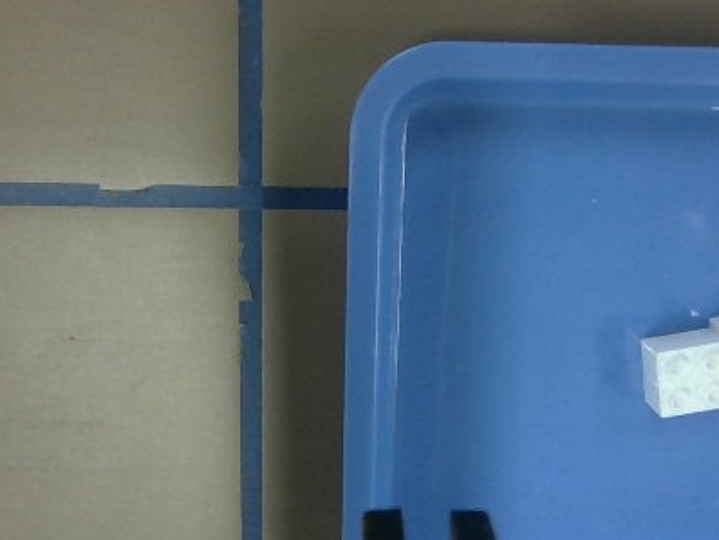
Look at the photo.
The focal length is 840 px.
How far off is the point at (226, 154) from the point at (690, 394)?
A: 102.1 cm
B: 62.2 cm
C: 23.0 cm
D: 37.9 cm
Answer: C
What is the distance between the camera and the point at (64, 345)?
A: 61.5 cm
B: 100.5 cm
C: 37.6 cm
Answer: C
How far back from the lens is the point at (474, 116)?
A: 35.9 cm
B: 76.1 cm
C: 161.0 cm
D: 17.0 cm
Answer: A
What is the distance between the camera and the point at (707, 318)?
A: 21.7 cm
B: 38.8 cm
C: 69.2 cm
D: 12.2 cm
Answer: B
